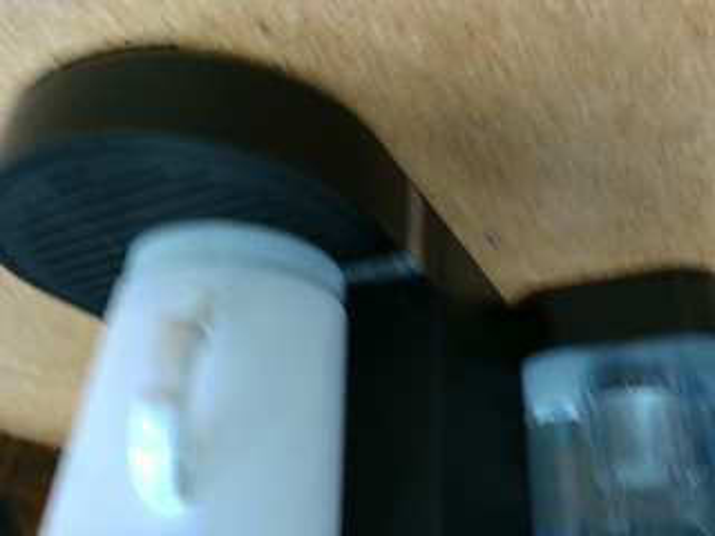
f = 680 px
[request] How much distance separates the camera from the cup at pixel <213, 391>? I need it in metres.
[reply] 0.158 metres
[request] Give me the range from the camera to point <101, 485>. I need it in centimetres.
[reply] 14.8 centimetres
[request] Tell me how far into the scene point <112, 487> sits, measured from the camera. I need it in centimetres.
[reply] 14.7 centimetres
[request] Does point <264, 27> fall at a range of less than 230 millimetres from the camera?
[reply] yes
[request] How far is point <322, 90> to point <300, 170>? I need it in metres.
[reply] 0.029 metres
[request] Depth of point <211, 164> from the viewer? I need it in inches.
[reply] 6.3 inches
